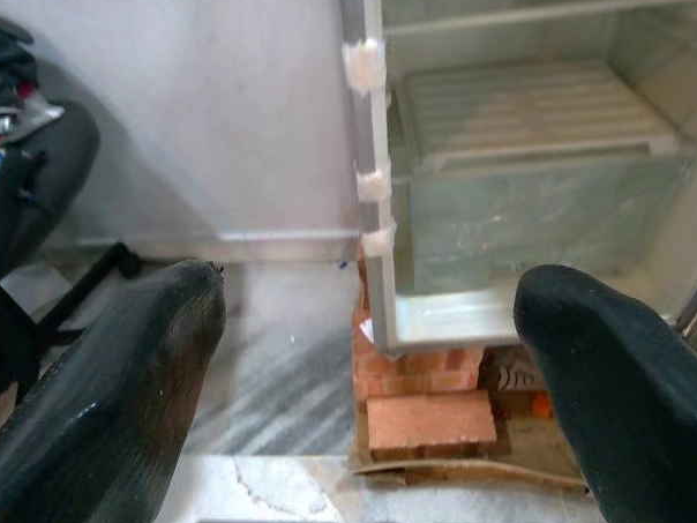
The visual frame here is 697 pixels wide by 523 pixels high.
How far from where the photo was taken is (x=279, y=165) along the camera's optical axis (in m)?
0.97

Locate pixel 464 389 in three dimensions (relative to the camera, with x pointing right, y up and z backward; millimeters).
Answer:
(192, -213, -789)

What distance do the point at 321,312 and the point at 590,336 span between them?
3.122ft

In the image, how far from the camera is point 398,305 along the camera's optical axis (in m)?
0.72

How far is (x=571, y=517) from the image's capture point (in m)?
0.70

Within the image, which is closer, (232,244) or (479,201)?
(479,201)

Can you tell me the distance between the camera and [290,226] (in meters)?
1.09

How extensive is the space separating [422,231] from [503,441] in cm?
40.5

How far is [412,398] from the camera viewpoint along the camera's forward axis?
79.4 cm

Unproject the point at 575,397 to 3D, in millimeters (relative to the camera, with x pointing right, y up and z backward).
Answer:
(39, -23, -82)

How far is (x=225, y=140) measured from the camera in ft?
3.06

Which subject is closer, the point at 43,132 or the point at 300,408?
the point at 43,132

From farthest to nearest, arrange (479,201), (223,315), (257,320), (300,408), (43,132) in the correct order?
(257,320)
(300,408)
(43,132)
(479,201)
(223,315)

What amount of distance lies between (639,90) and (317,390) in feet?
2.31

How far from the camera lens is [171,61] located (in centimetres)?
83.2

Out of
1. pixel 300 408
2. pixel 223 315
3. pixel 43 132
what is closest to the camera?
pixel 223 315

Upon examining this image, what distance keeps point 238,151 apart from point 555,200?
61.1 centimetres

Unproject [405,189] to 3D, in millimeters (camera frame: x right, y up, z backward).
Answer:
(71, 89, -590)

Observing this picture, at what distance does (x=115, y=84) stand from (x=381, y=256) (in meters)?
0.65

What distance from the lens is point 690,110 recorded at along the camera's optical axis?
566 mm

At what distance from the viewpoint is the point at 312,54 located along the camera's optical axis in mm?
813

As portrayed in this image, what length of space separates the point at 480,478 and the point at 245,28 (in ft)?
2.72
